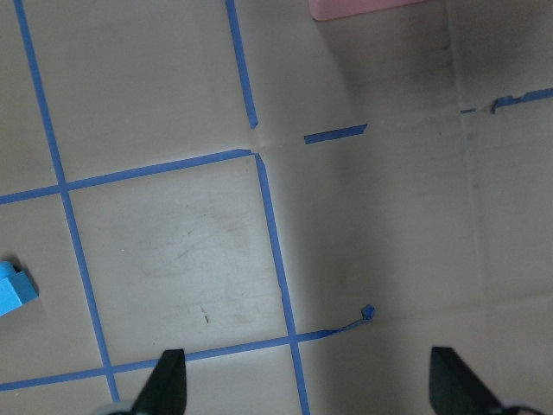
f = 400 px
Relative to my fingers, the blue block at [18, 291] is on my left.
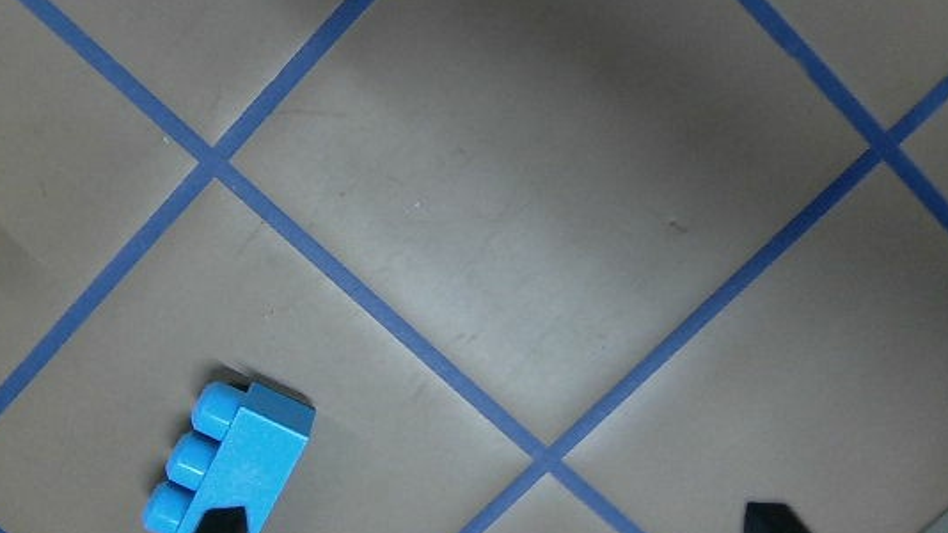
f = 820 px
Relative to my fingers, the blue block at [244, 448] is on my left.
